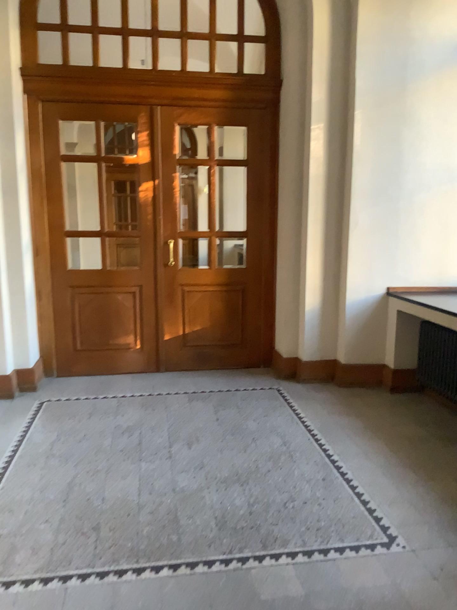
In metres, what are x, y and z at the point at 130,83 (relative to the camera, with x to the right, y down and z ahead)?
(-0.90, -1.99, 4.70)

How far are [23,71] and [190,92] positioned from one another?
58.4 inches

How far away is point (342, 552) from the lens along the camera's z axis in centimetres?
241

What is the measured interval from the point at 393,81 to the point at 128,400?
359 centimetres

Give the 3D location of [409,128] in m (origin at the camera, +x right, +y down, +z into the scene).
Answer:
(1.60, -1.49, 4.45)

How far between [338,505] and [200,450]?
1040 mm

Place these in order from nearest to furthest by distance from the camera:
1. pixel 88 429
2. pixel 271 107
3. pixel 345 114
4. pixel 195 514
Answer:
pixel 195 514, pixel 88 429, pixel 345 114, pixel 271 107

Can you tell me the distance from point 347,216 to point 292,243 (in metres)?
0.56

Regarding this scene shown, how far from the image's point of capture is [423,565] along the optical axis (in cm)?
233

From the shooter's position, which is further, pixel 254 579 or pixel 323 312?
pixel 323 312

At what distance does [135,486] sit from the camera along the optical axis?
299 centimetres

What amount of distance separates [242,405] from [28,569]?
2300 mm

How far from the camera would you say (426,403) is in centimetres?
436

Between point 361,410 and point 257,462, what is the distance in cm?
132

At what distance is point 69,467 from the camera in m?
3.21

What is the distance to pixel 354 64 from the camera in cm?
440

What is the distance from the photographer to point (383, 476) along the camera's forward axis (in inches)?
123

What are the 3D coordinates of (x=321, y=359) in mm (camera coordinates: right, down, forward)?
(907, 594, 4902)

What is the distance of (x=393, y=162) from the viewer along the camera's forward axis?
4.50m

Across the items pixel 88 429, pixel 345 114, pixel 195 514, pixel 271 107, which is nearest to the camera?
pixel 195 514

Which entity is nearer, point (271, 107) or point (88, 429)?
point (88, 429)

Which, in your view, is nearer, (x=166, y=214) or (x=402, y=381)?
(x=402, y=381)

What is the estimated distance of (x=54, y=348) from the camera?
4.95 metres
